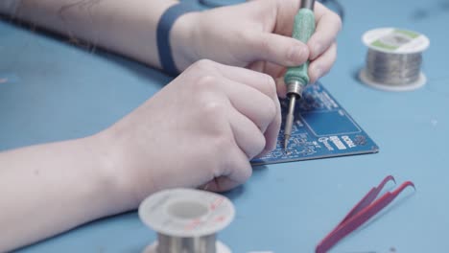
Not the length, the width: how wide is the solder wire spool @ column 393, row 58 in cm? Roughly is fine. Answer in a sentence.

For the solder wire spool @ column 393, row 58, the width is 5cm.

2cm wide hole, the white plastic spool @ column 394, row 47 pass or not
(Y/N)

N

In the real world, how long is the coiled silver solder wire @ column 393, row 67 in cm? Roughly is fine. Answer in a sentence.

In the real world, the longest dimension of the coiled silver solder wire @ column 393, row 67 is about 4cm.

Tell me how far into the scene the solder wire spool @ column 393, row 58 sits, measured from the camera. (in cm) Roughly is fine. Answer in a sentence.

In camera coordinates, the solder wire spool @ column 393, row 58 has a depth of 69cm.

